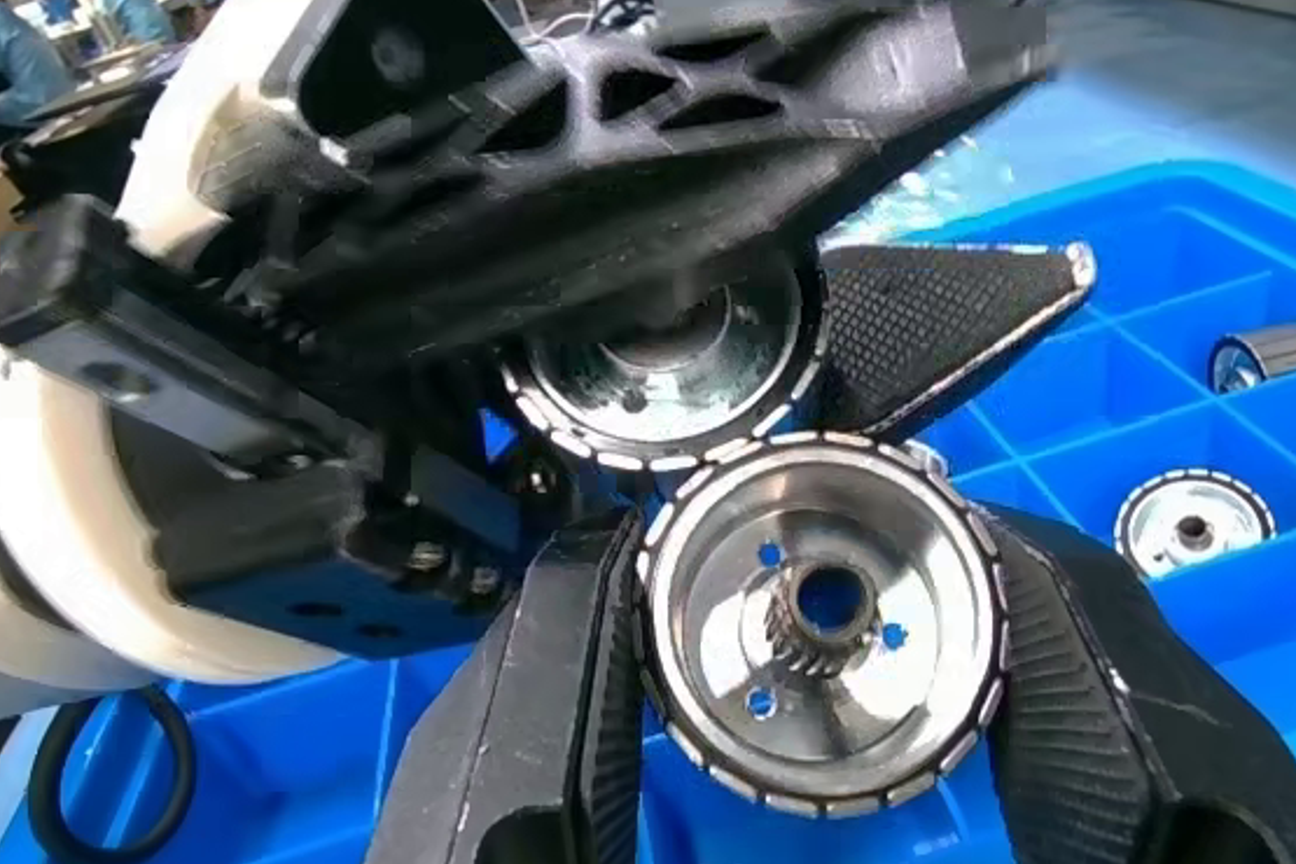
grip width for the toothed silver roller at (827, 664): 3 cm
